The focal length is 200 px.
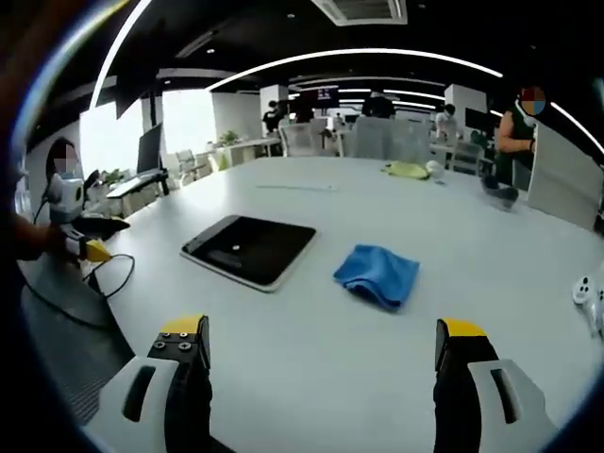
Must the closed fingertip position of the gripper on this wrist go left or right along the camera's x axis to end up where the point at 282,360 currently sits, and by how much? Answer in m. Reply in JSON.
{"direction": "left", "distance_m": 0.041}

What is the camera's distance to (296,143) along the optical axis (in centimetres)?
228.7

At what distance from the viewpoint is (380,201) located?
1.612 feet

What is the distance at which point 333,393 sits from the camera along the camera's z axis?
0.424 feet

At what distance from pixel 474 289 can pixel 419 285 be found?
0.091 meters

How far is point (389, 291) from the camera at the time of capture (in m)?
0.207

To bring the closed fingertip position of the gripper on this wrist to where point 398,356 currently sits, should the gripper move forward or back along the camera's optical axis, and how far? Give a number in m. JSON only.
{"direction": "forward", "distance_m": 0.026}

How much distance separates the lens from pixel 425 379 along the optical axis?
12.4cm

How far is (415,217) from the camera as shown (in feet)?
1.329

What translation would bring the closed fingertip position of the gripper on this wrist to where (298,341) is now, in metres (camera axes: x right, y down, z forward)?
(-0.027, 0.057, 0.053)

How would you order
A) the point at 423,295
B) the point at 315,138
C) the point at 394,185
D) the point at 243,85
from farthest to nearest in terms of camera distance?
the point at 243,85 > the point at 315,138 > the point at 394,185 > the point at 423,295

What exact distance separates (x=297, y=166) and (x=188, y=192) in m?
0.517

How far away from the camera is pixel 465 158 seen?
2168mm

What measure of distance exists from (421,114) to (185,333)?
20.227 ft

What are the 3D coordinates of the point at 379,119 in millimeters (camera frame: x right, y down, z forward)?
(394, -666, 1012)

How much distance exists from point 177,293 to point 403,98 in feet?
22.025

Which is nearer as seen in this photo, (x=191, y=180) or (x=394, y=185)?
(x=394, y=185)

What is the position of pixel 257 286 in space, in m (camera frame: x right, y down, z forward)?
(-0.074, 0.072, 0.246)

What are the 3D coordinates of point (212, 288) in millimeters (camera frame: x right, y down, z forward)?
(-142, 81, 248)

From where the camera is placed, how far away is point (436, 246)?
30.4 centimetres

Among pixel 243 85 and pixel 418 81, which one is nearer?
pixel 418 81

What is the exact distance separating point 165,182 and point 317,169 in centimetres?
84.1

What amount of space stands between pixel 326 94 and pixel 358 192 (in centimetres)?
287.5

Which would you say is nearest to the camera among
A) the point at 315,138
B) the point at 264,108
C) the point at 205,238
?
the point at 205,238

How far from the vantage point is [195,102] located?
4175mm

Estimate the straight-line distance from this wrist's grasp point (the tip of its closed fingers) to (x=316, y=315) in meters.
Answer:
0.090

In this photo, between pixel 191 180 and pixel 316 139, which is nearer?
pixel 316 139
